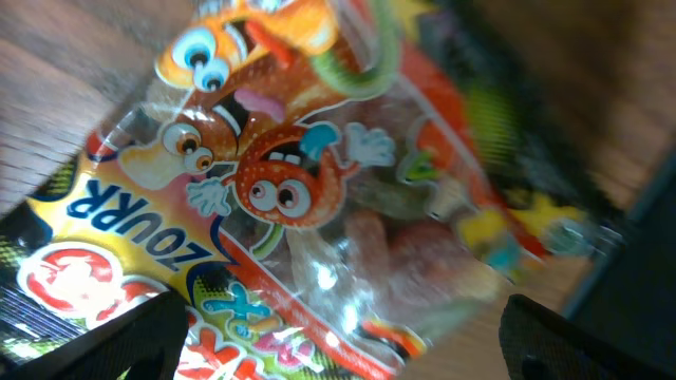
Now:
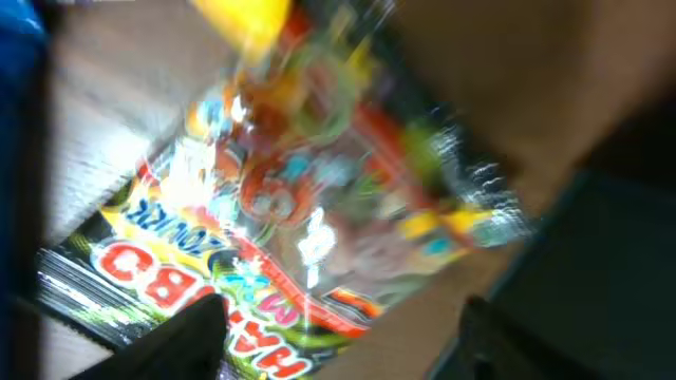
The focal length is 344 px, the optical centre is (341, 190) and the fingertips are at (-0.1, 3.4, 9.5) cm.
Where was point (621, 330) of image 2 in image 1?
out of view
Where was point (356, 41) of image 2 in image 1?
out of view
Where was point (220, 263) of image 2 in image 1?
[203, 280]
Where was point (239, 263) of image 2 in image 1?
[229, 281]
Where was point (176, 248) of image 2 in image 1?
[144, 252]
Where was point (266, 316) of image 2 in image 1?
[266, 356]
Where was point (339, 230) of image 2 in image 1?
[375, 234]
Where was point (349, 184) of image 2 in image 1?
[390, 168]
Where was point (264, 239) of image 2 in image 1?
[267, 247]
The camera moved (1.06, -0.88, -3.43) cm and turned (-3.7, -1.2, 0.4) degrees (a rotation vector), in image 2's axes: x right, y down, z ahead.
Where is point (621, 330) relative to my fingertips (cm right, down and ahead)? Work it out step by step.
Same point in image 1: out of view, so can't triangulate
Depth by eye ≈ 11.0 cm
Right of the camera ≈ 9.1 cm
Down from the camera ≈ 4.6 cm
Offset = (right, down, depth) - fingertips = (9.1, 4.6, 11.0) - (-0.1, 3.4, 9.5) = (9.2, 1.2, 1.5) cm
Between the fingers? no
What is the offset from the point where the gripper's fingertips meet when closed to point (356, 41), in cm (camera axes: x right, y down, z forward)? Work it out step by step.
Same point in image 1: out of view, so can't triangulate
Depth by eye ≈ 10.4 cm
Right of the camera = (x - centre x) * depth / focal length = (356 - 341) * 10.4 / 344 = 0.5 cm
Down from the camera = (y - centre y) * depth / focal length = (41 - 190) * 10.4 / 344 = -4.5 cm
Offset = (right, down, depth) - fingertips = (0.5, -4.5, 10.4) - (-0.1, 3.4, 9.5) = (0.6, -7.9, 0.9) cm
Between the fingers? no
